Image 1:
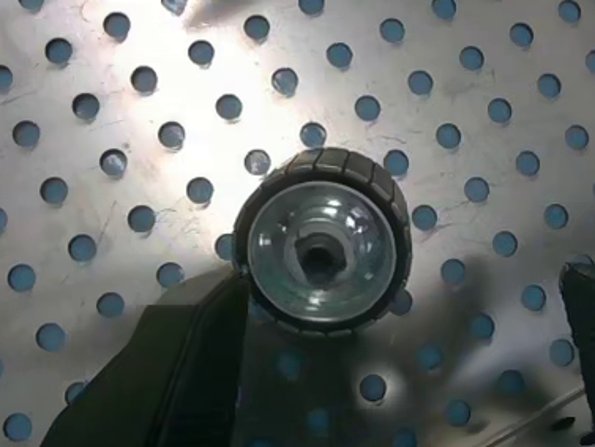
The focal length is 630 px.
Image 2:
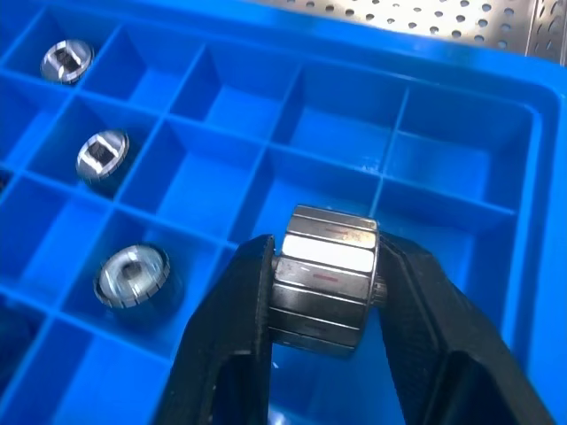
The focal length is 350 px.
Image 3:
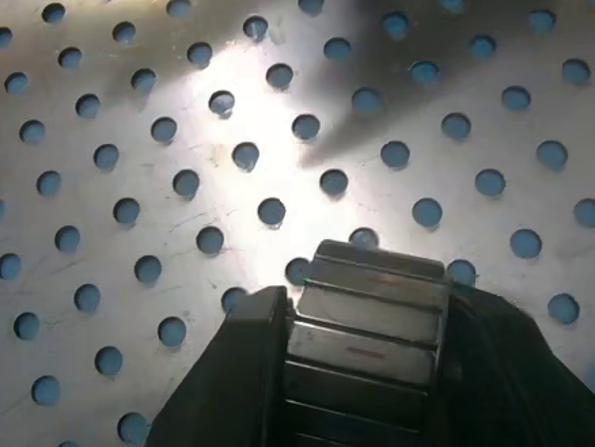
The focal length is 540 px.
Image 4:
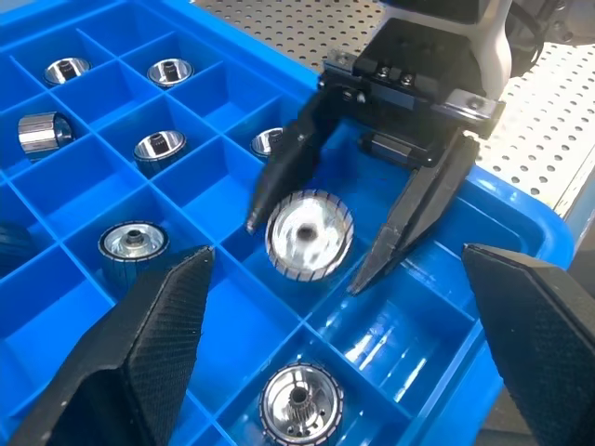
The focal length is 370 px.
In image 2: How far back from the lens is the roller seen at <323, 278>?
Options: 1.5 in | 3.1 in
3.1 in
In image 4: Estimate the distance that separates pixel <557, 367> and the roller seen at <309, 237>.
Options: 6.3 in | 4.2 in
4.2 in
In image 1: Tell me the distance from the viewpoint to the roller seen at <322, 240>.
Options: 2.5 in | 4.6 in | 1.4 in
4.6 in
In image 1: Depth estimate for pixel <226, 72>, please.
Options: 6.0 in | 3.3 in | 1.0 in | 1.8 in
6.0 in
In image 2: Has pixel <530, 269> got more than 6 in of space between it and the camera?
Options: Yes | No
No
